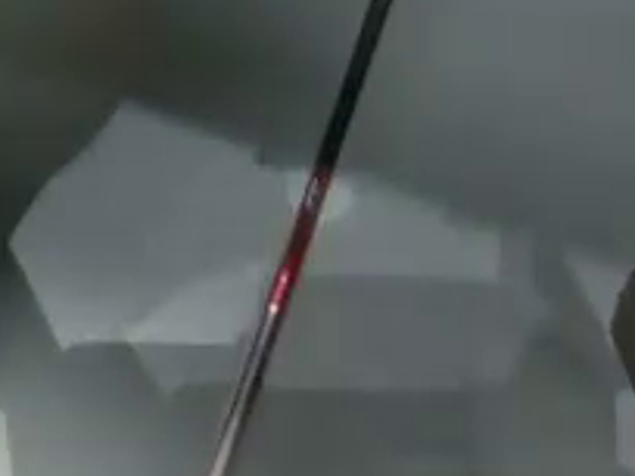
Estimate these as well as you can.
- Tell me how far into the scene the point at (471, 412) sits, measured from the camera.
- about 16.3 centimeters
- How far does the camera sit from the point at (505, 378)?
- about 16.5 centimeters
- depth from camera for the point at (88, 42)
- about 17.2 centimeters
- How far away from the viewer does the point at (552, 424) sit?
- about 16.4 centimeters
- From this vantage point, how far off is the point at (231, 409)?
- about 15.9 centimeters
- For this image, determine the depth of the point at (421, 287).
- about 16.7 centimeters
- How far away from the viewer does the point at (175, 182) sit?
- about 16.7 centimeters
